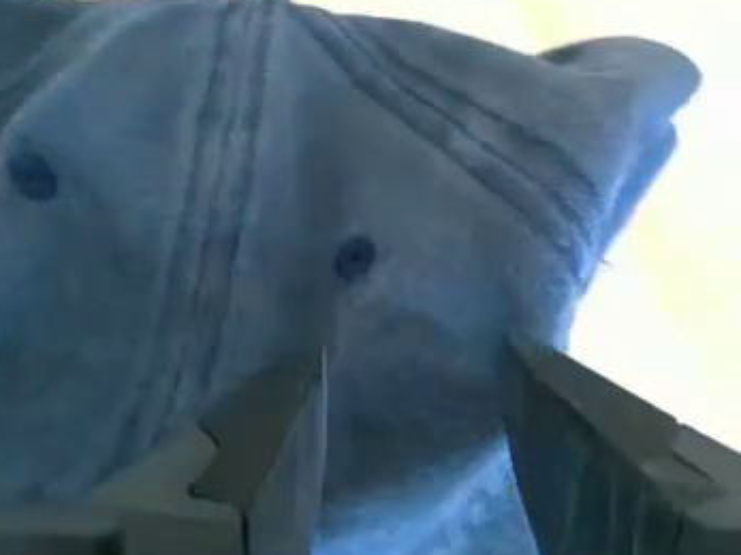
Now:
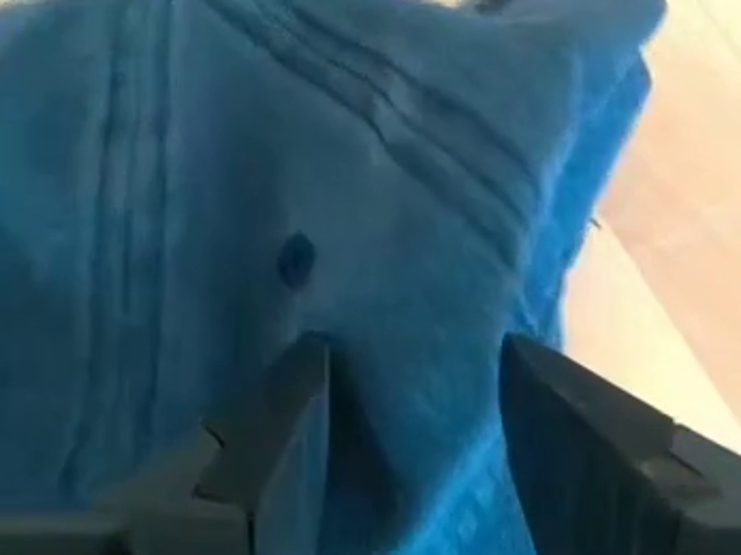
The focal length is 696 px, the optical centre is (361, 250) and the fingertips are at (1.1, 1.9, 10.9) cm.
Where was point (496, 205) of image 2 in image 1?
[571, 228]
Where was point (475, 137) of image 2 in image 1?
[555, 170]
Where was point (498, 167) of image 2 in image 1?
[574, 197]
